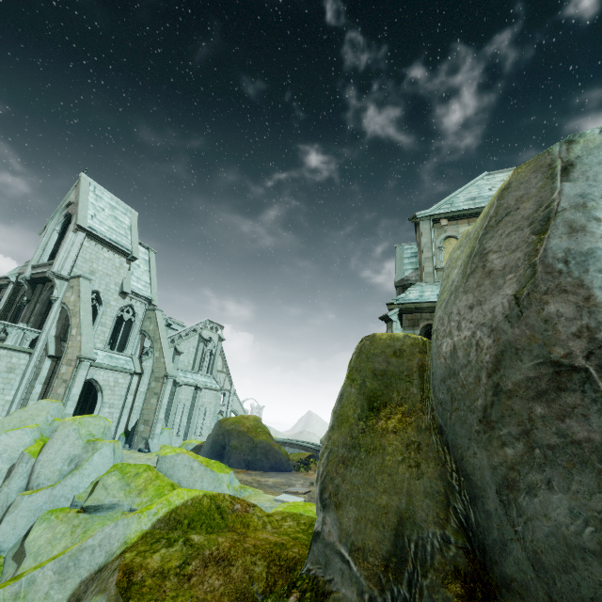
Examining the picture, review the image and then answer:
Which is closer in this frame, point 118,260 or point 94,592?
point 94,592

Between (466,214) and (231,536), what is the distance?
16.9 m

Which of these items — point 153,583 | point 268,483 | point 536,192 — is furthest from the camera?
point 268,483

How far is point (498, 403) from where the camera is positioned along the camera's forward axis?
1.54 m

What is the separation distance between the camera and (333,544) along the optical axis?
1674mm

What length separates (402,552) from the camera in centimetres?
154

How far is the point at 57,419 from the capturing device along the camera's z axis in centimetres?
1641

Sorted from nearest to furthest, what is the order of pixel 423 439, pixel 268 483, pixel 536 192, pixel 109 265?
pixel 536 192, pixel 423 439, pixel 268 483, pixel 109 265

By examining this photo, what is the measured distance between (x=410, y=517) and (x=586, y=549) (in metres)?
0.73

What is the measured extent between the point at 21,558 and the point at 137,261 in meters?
23.6

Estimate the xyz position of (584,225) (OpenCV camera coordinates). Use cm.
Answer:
(139, -37, 148)

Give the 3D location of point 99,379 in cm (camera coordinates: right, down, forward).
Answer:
(-1569, 611, 2341)

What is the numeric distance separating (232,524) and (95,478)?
13.1 metres

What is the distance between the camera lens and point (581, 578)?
1132 mm

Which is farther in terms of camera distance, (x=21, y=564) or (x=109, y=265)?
(x=109, y=265)

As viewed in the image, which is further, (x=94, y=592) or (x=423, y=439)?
(x=94, y=592)

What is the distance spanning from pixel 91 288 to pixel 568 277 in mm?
28974

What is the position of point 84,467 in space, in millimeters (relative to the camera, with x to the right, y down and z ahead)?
(-9313, 7132, 12930)

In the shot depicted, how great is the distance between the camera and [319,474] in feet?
6.69

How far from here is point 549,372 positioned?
53.4 inches

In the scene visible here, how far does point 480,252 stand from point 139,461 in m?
22.9

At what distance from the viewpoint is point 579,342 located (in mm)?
1289

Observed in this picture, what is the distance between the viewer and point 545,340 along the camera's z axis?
1388 mm
